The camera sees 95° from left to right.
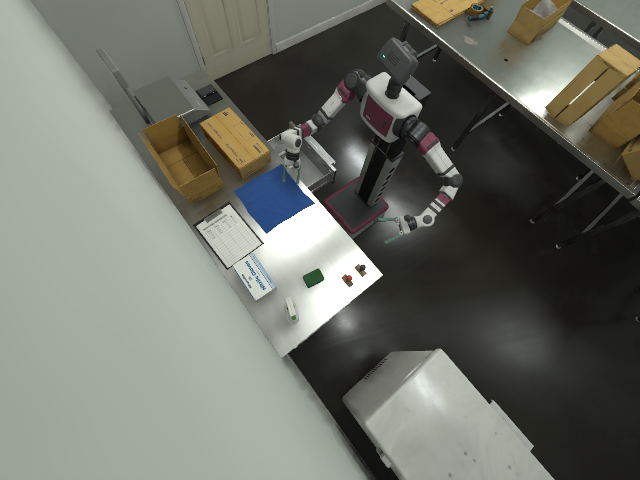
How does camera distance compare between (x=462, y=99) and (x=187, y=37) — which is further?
(x=462, y=99)

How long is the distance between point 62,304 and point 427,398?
1.547m

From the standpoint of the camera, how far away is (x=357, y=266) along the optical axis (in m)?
1.513

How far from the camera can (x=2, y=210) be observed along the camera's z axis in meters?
0.157

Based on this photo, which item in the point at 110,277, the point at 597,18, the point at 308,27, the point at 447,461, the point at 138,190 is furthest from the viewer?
the point at 308,27

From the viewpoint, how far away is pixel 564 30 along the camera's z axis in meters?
2.434

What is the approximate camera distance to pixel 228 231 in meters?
1.551

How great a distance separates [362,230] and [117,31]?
2471mm

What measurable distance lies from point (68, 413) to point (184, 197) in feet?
5.453

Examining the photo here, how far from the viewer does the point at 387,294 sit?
2403mm

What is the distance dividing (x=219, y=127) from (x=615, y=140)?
2561 mm

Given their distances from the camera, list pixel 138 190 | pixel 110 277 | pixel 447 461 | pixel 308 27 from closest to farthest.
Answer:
pixel 110 277
pixel 138 190
pixel 447 461
pixel 308 27

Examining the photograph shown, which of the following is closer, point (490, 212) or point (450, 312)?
point (450, 312)

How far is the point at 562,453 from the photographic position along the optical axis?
2068mm

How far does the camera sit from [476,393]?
1391 mm

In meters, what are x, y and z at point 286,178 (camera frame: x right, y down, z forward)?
(-0.194, -0.356, 1.693)

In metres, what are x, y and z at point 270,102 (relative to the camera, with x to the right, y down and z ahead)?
(-0.519, -1.442, 3.066)

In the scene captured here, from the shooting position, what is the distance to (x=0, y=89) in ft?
0.915

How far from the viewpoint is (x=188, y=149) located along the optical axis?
1.718 meters

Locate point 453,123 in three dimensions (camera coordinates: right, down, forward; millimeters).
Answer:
(1426, -1244, 3122)

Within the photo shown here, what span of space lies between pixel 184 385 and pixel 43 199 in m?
0.170

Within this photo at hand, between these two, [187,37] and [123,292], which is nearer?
[123,292]

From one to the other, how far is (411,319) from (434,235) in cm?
79.2
